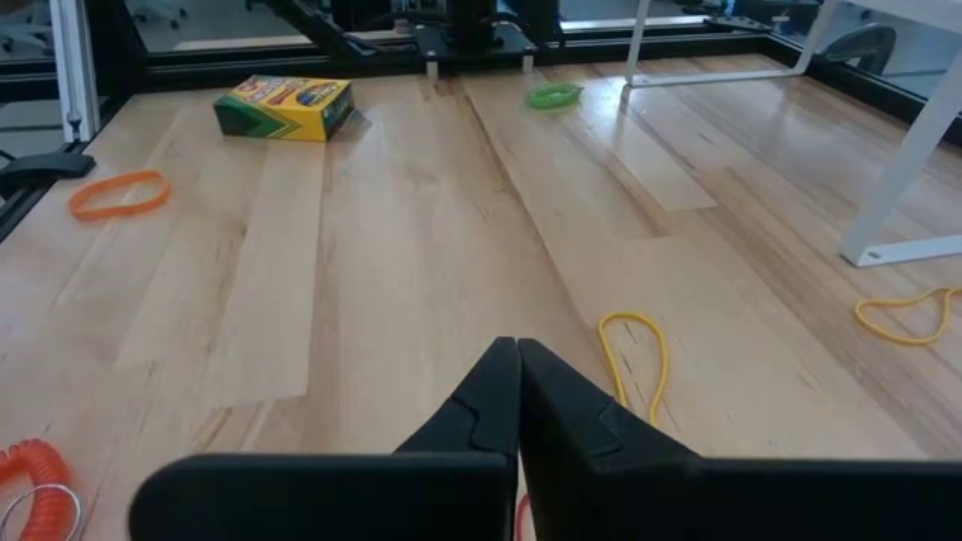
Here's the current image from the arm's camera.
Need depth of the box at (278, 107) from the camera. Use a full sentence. The depth of the box at (278, 107) is 40.0 centimetres.
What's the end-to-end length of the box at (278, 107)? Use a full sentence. Measured along its longest side, the box at (278, 107) is about 11.1 centimetres.
